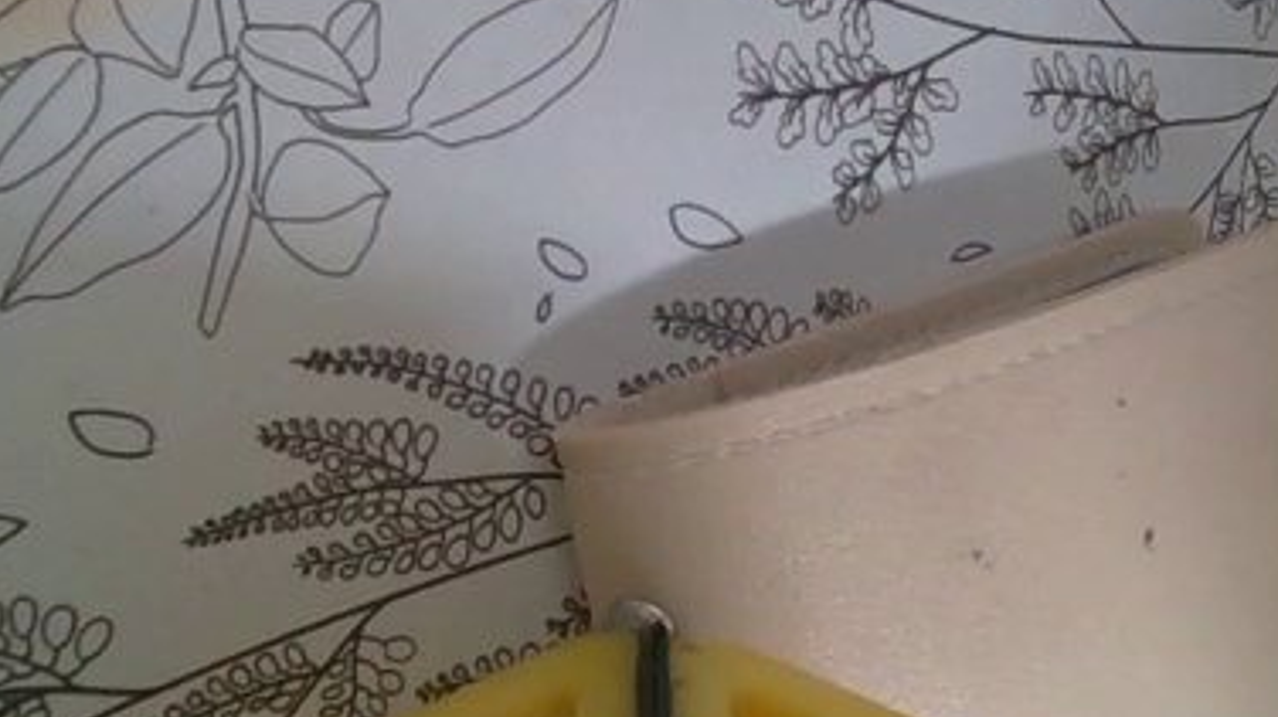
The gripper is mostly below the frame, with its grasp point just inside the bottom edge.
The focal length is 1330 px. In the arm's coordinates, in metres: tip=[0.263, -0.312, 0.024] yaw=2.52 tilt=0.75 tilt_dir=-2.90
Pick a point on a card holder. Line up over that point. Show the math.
Card holder: pixel (1055, 525)
Where the gripper would land: (590, 680)
Error right in the picture ≈ 0.031 m
Error up in the picture ≈ 0.011 m
Picture right, in the arm's axes = (cos(yaw), sin(yaw)) = (cos(2.52), sin(2.52)) = (-0.813, 0.582)
Picture up, in the arm's axes = (-sin(yaw), cos(yaw)) = (-0.582, -0.813)
Move = error right × picture right + error up × picture up = 0.031 × (-0.813, 0.582) + 0.011 × (-0.582, -0.813) = (-0.032, 0.009) m
Goal = tip + move = (0.263, -0.312) + (-0.032, 0.009) = (0.231, -0.303) m
Length of the move = √((-0.032)² + 0.009²) = 0.033 m
Already lined up (within 0.02 m)? 0.033 ≥ 0.02, so no
